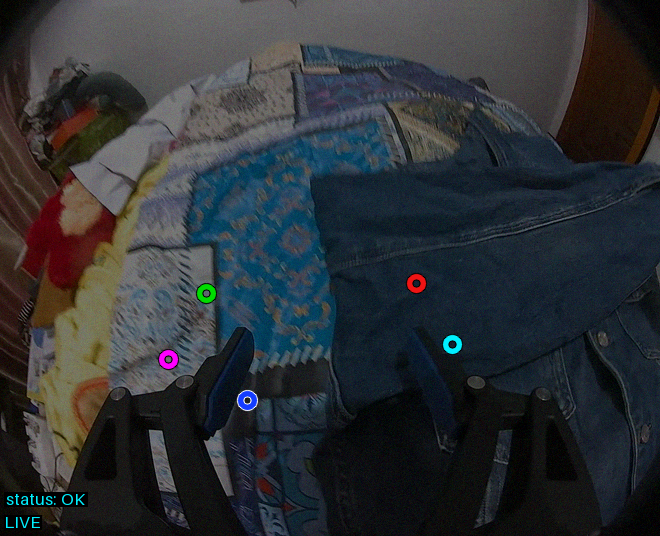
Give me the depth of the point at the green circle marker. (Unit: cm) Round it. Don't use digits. twenty-four centimetres
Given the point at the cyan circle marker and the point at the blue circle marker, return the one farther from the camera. the point at the blue circle marker
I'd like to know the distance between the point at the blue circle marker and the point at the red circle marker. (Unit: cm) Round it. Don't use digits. seventeen centimetres
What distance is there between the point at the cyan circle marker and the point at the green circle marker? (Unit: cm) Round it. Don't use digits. twenty-three centimetres
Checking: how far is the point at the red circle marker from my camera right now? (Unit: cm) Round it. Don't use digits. eighteen centimetres
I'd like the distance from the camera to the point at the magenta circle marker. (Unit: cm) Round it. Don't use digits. nineteen centimetres
